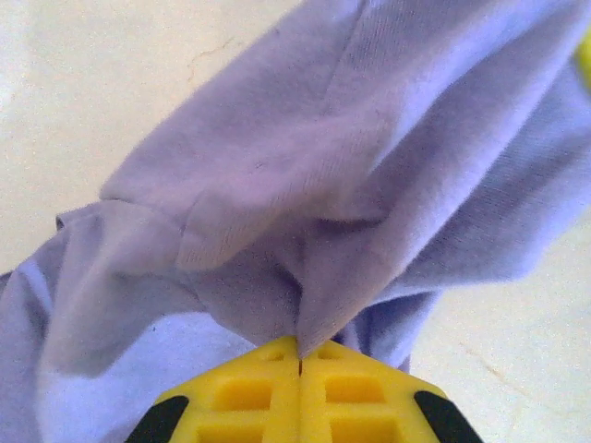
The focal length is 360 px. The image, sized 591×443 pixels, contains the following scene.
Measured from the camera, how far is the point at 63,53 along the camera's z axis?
0.928ft

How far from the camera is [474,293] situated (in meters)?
0.282

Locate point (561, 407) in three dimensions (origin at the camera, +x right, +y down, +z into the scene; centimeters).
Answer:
(18.7, 13.1, 25.3)

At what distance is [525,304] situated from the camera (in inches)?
11.51

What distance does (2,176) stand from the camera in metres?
0.219

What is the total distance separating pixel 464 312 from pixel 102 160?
0.281 m

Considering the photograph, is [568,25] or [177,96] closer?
[568,25]

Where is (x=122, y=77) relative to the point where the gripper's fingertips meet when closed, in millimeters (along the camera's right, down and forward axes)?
(-141, -149, 195)

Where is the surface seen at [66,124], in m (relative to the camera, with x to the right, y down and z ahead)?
(-0.161, -0.068, 0.252)

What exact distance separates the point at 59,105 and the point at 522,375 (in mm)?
383

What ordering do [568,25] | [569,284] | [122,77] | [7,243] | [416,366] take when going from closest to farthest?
1. [568,25]
2. [7,243]
3. [416,366]
4. [122,77]
5. [569,284]

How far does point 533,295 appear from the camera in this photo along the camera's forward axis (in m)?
0.300

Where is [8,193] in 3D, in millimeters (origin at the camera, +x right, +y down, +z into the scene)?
(-173, -17, 216)

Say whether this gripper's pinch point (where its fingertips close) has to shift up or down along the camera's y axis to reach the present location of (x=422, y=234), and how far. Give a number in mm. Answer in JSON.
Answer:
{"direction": "up", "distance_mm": 32}

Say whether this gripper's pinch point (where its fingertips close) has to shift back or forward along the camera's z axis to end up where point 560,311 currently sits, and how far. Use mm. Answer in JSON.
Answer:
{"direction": "forward", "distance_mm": 206}

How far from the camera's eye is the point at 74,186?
0.755 ft

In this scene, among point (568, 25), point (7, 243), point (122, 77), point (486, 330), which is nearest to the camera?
point (568, 25)

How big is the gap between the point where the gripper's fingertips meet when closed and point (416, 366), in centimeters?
17.3

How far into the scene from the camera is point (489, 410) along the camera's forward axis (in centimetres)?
23.5

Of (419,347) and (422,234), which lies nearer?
(422,234)

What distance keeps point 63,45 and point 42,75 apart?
0.125 feet

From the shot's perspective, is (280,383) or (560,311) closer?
(280,383)

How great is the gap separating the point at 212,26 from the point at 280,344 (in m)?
0.360

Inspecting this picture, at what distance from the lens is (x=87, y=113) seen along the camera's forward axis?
10.30 inches

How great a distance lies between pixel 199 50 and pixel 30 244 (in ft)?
0.732

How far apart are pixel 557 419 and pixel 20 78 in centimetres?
44.7

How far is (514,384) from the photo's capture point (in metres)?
0.251
